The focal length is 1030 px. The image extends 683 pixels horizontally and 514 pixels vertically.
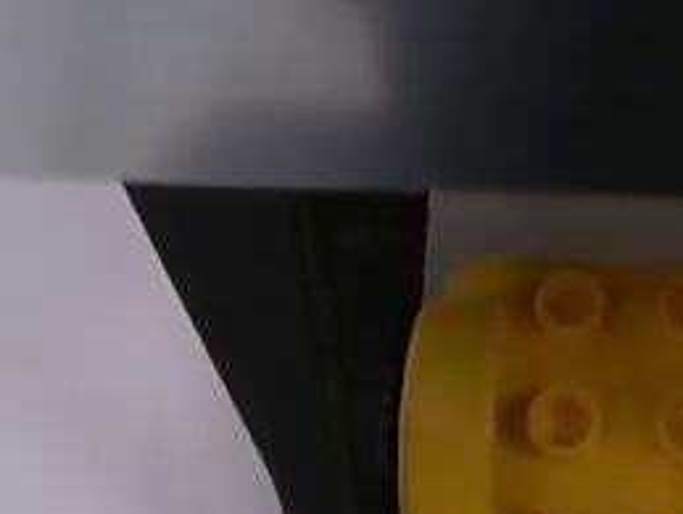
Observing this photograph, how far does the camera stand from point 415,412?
0.121m

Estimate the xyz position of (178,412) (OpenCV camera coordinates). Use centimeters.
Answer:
(-2.5, 2.5, 16.7)

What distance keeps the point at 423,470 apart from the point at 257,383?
2.3 centimetres

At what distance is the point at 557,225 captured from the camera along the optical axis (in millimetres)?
166

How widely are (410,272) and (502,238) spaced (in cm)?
3.4

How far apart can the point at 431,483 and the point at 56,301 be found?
8.5 cm

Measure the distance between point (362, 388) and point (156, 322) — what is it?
6.8 centimetres

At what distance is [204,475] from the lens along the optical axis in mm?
161

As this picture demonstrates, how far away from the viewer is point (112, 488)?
16.3 centimetres

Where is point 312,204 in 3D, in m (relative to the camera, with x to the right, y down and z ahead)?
(-0.002, -0.005, 0.102)

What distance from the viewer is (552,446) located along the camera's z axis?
0.117m

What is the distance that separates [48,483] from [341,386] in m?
0.074

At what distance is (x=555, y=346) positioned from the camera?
12.2 cm

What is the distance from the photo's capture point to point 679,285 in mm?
122

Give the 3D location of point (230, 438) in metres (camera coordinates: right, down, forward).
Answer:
(-0.017, 0.028, 0.163)

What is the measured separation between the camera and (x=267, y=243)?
0.103 metres

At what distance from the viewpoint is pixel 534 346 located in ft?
0.403
